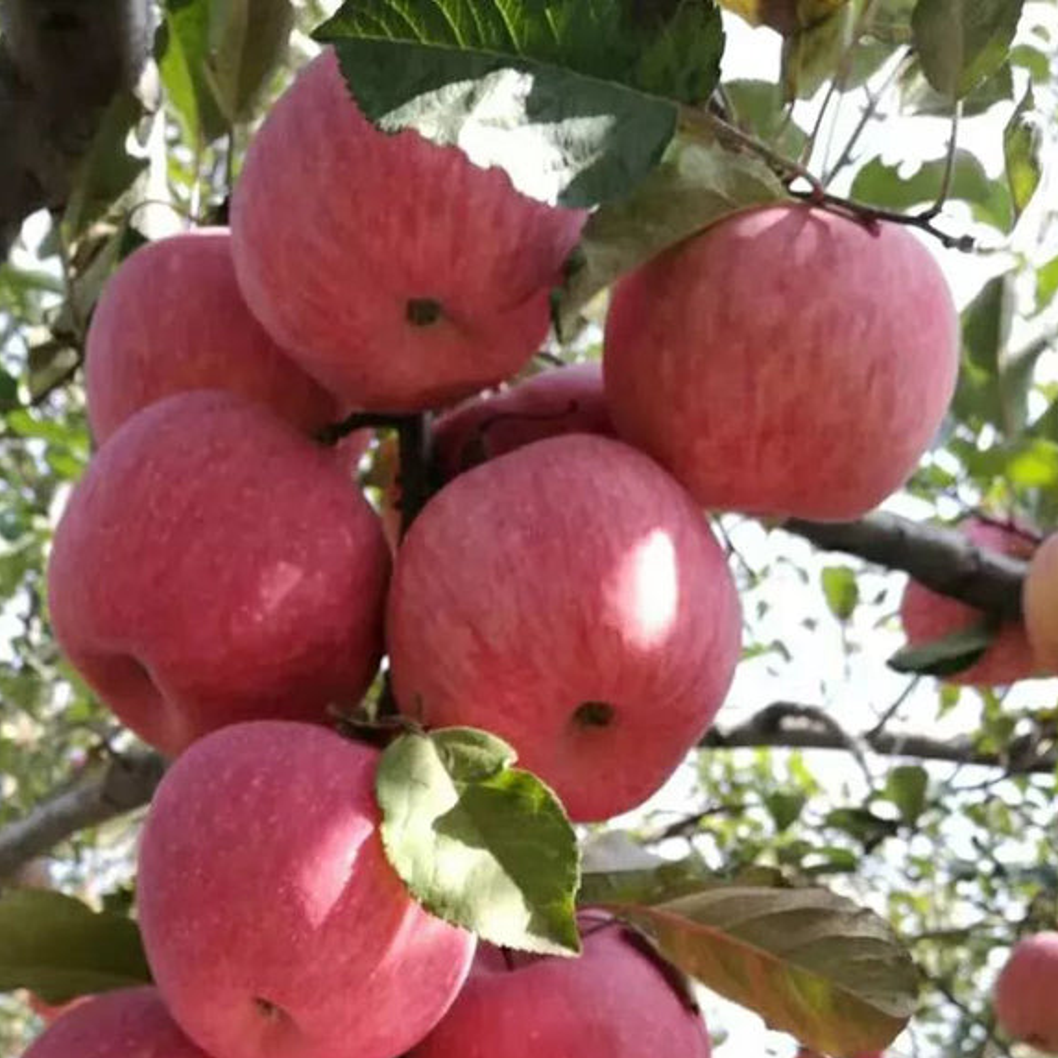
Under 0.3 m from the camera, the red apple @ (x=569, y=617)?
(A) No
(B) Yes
A
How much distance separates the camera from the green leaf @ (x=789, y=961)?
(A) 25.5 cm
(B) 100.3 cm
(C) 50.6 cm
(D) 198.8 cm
C
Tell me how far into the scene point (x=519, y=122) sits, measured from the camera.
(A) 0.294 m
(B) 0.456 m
B
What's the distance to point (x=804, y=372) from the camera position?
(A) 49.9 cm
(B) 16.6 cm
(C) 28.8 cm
A
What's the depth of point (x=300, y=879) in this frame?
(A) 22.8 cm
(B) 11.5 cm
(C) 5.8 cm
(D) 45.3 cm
D
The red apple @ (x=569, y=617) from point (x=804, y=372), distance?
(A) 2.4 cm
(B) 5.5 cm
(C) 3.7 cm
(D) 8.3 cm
D
